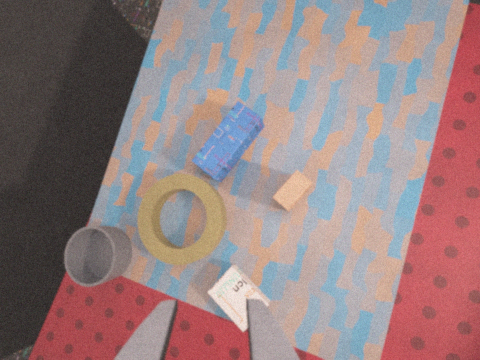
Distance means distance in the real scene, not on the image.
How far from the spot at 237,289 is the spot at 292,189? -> 137 millimetres.
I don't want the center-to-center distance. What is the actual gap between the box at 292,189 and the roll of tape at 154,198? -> 66 millimetres.
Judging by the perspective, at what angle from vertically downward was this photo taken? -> 14°.
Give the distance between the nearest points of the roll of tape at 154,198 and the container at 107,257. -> 29 millimetres.
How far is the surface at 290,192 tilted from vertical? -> 90°.
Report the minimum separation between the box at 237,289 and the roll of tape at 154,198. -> 31 millimetres.
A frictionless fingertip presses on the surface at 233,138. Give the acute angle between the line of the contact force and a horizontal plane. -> 90°.
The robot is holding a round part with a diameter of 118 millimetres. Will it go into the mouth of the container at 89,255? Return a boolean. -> False
